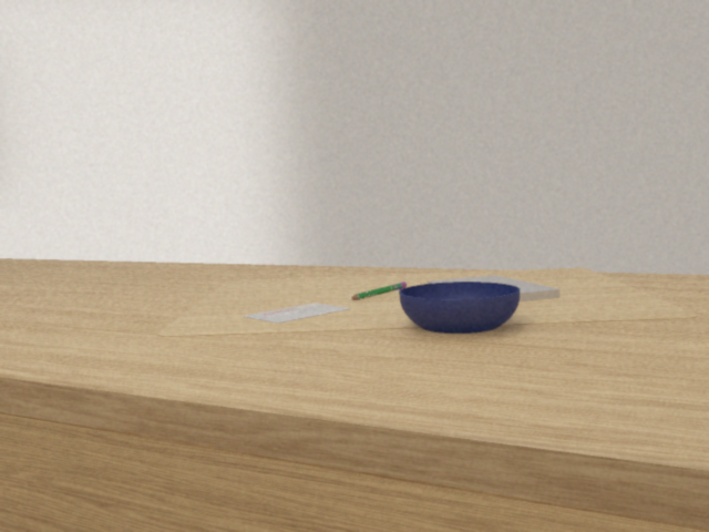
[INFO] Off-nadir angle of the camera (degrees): 83
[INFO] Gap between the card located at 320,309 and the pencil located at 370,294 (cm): 2.4
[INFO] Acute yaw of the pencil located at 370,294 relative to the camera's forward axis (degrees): 36
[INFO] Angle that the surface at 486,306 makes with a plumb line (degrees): 8
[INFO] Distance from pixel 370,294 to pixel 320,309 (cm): 8.0
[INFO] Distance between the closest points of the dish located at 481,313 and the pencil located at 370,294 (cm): 11.8
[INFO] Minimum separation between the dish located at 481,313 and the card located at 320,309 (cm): 8.8
